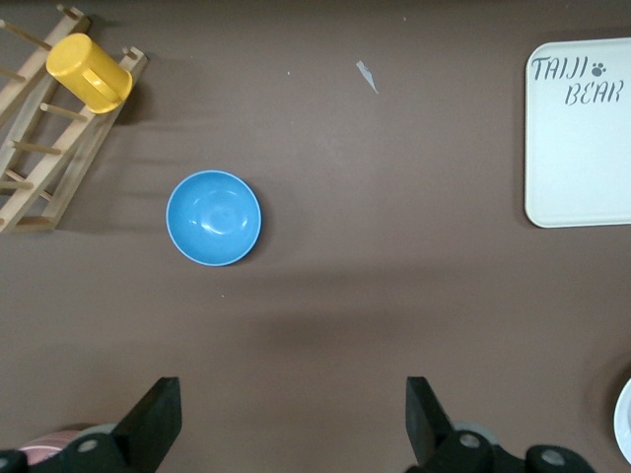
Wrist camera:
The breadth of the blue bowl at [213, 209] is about 13.2 cm.
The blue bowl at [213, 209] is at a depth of 57.0 cm.
